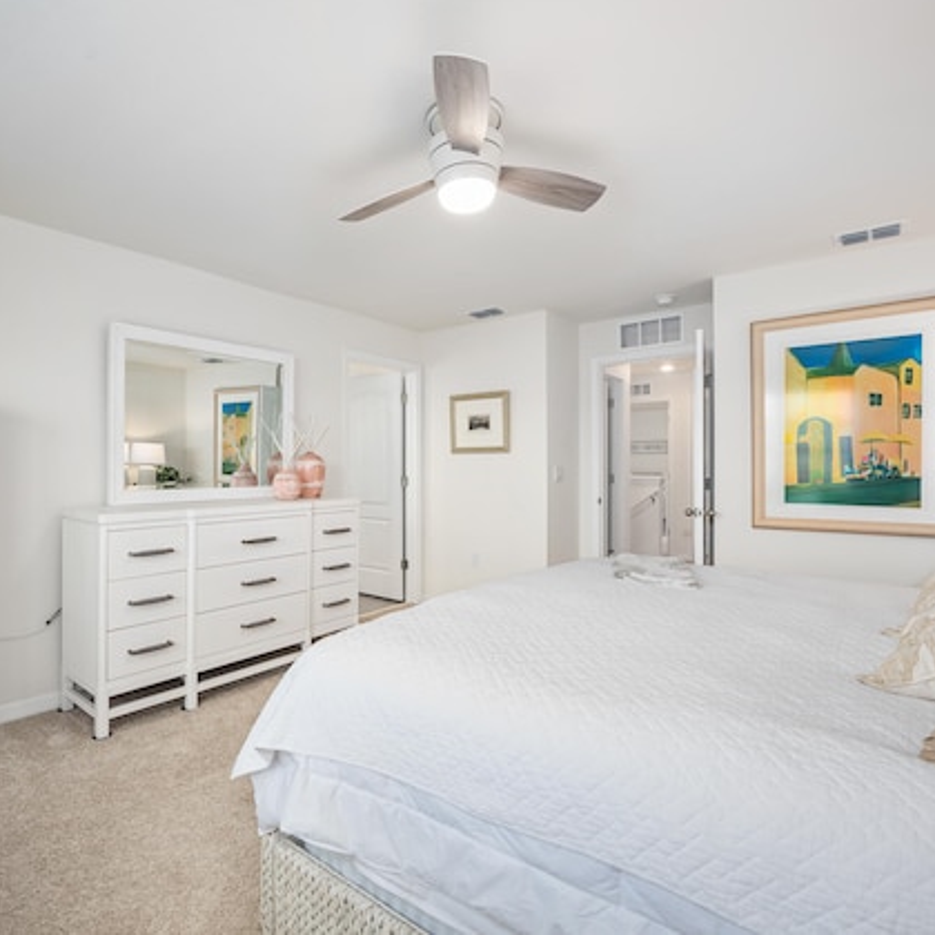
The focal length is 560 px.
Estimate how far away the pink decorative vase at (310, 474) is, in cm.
369.8
